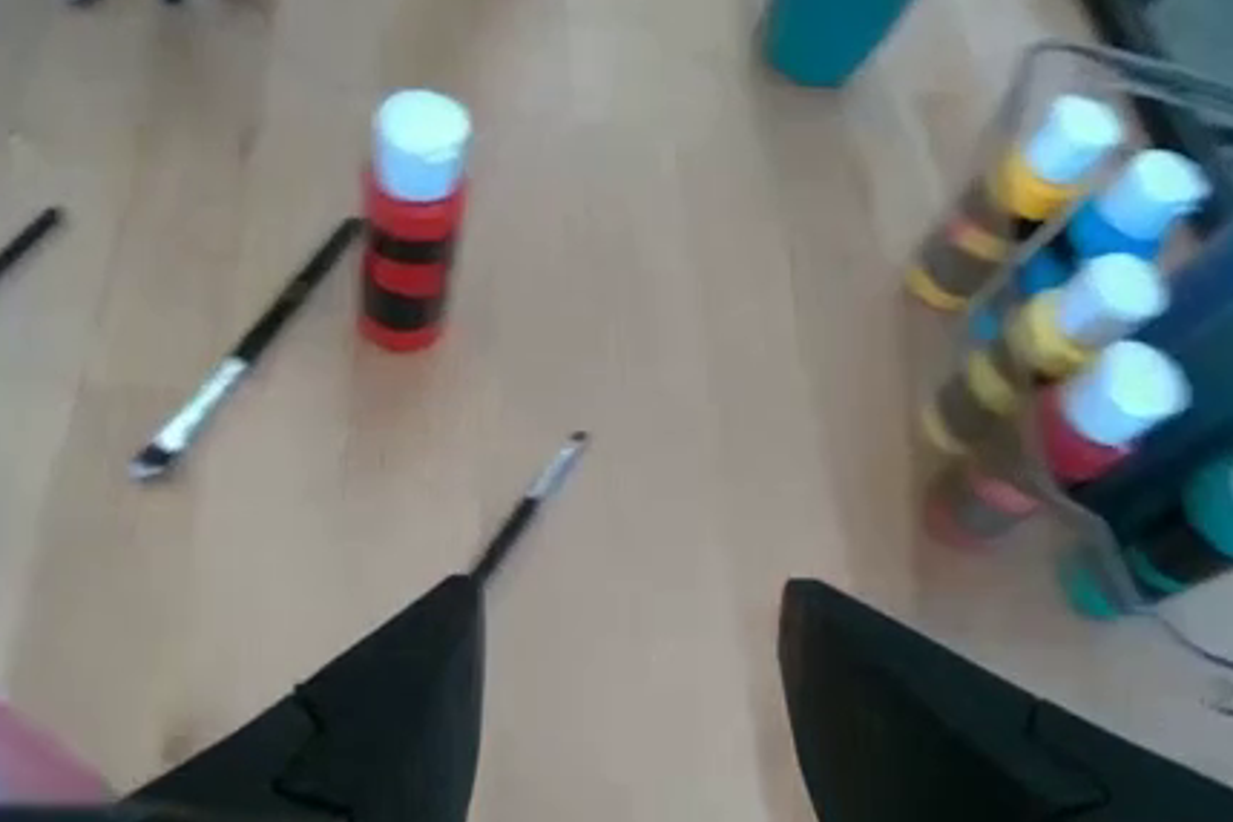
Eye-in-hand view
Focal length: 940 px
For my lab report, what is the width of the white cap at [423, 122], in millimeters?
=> 28 mm.
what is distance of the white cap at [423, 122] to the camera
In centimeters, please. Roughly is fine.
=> 28 cm.
